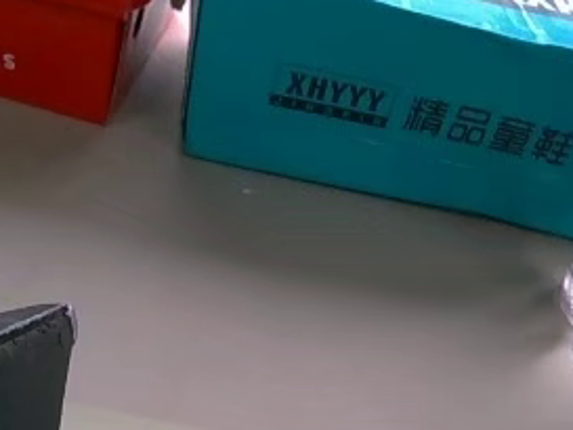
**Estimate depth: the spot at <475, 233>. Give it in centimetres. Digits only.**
37.7

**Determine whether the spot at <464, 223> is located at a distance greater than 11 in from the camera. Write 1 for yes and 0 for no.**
1

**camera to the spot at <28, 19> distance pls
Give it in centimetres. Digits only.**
33.6

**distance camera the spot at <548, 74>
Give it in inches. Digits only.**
13.5

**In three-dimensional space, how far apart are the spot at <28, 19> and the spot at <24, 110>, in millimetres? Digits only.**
40

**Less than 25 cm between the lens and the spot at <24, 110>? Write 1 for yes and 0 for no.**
0

